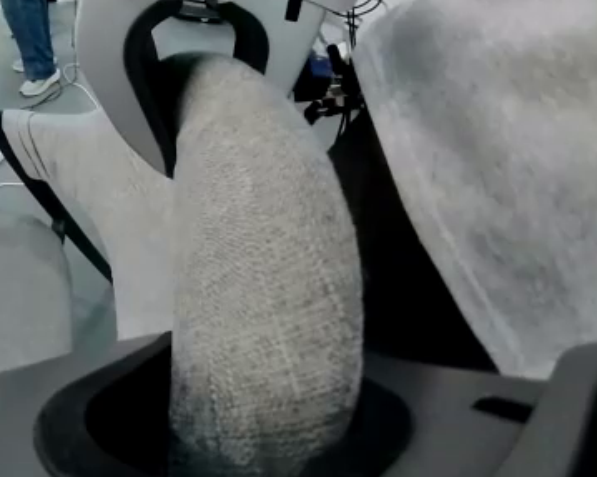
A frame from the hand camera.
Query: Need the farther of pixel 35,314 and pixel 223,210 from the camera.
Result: pixel 35,314
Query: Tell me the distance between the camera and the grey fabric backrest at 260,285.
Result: about 75 millimetres
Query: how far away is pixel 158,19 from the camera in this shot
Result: about 75 millimetres
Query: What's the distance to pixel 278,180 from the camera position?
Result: about 85 millimetres
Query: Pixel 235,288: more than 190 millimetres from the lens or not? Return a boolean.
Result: false
